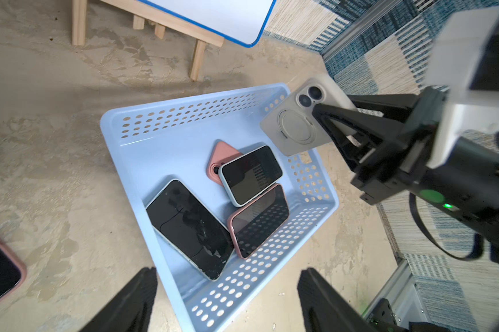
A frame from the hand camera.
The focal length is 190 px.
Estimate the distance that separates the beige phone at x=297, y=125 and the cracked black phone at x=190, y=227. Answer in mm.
205 millimeters

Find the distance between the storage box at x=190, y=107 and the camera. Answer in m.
0.278 meters

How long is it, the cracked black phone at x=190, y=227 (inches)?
5.6 inches

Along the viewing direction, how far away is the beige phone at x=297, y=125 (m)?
0.263 meters

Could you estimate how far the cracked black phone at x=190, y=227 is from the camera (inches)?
11.3 inches

